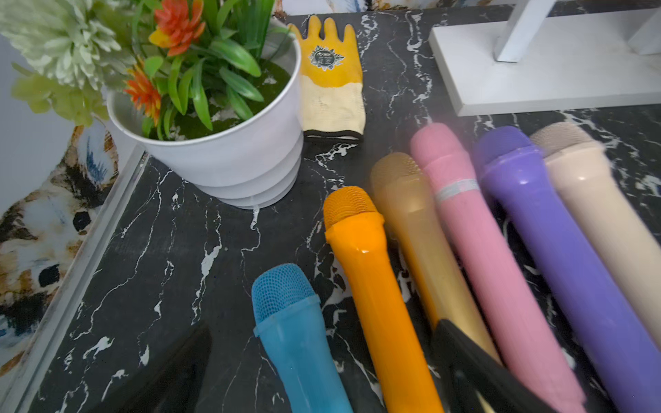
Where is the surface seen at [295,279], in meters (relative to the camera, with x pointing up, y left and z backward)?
(-0.051, 0.020, -0.163)

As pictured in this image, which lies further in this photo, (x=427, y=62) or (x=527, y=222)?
(x=427, y=62)

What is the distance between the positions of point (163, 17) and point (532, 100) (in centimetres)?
34.5

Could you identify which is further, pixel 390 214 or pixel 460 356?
pixel 390 214

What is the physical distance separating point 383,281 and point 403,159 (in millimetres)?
99

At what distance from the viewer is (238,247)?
219mm

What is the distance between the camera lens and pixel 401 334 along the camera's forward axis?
0.150 meters

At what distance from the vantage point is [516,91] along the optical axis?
26.4cm

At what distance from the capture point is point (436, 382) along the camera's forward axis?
0.165 m

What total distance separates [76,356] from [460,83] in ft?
1.479

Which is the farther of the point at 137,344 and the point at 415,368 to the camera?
the point at 137,344

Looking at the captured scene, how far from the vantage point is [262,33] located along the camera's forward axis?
135 millimetres

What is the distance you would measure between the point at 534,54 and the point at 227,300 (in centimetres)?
44.1

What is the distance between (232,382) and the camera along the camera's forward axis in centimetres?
17.2

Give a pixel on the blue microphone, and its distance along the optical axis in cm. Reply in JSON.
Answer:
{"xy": [296, 339], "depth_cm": 14.6}

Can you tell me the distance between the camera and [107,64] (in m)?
0.133

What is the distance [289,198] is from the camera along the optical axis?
0.785 feet

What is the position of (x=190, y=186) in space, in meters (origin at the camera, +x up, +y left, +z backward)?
(0.016, 0.146, -0.254)
